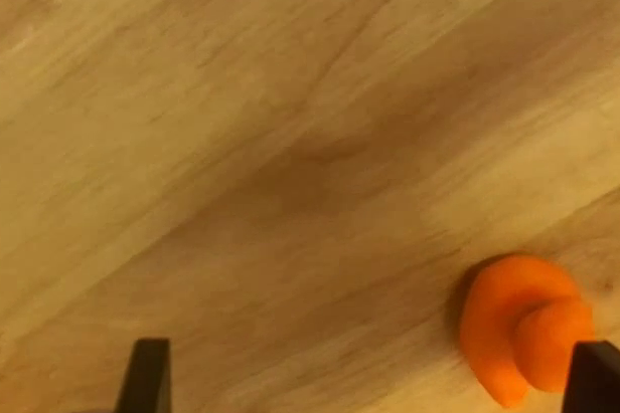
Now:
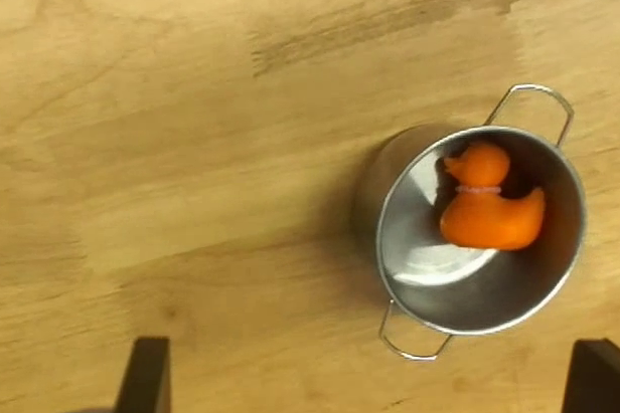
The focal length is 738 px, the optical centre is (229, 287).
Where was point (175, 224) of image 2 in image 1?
[587, 155]
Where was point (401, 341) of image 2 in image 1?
out of view
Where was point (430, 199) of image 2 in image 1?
out of view
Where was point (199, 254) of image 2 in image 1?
out of view
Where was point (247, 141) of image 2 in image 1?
out of view
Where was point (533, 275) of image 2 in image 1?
out of view
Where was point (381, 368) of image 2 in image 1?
out of view
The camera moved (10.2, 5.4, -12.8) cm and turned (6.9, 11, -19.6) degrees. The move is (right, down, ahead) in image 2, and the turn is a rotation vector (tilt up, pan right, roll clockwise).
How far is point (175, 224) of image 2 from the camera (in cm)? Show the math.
Match in image 1: (587, 155)
Lens distortion: small
Without the rotation = (587, 155) rotated by (-6.9, -11, 19.6) degrees = (433, 344)
Shift in x = 433 - 175 = 258 px
Pixels from centre = 433 - 229 = 204 px
Depth = (focal length * move right - pixels from centre * move ahead) / shift = (738 * 10.2 - 204 * (-12.8)) / 258 = (7527.6 - (-2611.2)) / 258 = 10138.8 / 258 = 39.3 cm
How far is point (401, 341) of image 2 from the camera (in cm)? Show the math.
Match in image 1: out of view, so can't triangulate
Estimated depth ~ 41.6 cm
